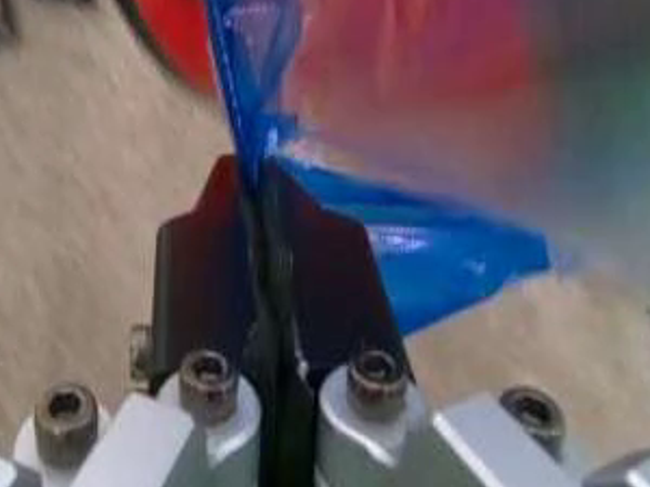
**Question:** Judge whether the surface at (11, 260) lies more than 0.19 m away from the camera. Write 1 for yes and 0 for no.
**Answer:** 1

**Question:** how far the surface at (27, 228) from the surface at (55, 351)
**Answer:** About 0.059 m.

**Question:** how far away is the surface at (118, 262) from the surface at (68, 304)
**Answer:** About 0.040 m.

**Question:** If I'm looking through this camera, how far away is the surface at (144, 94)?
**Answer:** About 0.473 m.

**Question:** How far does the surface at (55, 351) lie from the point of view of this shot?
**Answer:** About 0.389 m.

